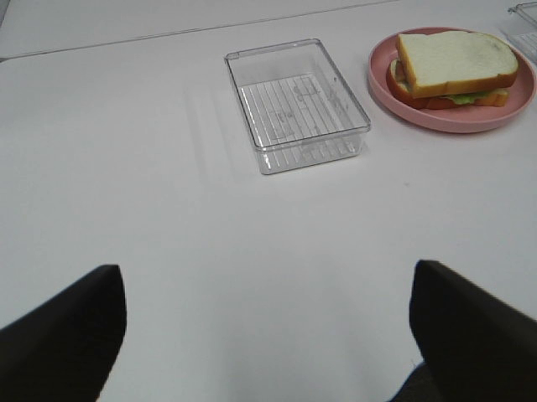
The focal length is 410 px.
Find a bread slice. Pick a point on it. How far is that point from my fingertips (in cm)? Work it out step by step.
Where the fingertips would meet: pixel (266, 291), depth ≈ 12.1 cm
Bread slice: pixel (450, 62), depth ≈ 51.7 cm
Ahead = object depth - fingertip depth = 51.7 - 12.1 = 39.6 cm
Right of the fingertips ≈ 22.7 cm
Down from the fingertips ≈ -18.1 cm
Distance = sqrt(ahead^2 + right^2 + down^2) = sqrt(39.6^2 + 22.7^2 + (-18.1)^2) = 49.1 cm
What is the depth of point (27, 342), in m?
0.08
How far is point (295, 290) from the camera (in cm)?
38.2
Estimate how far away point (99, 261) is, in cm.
40.8
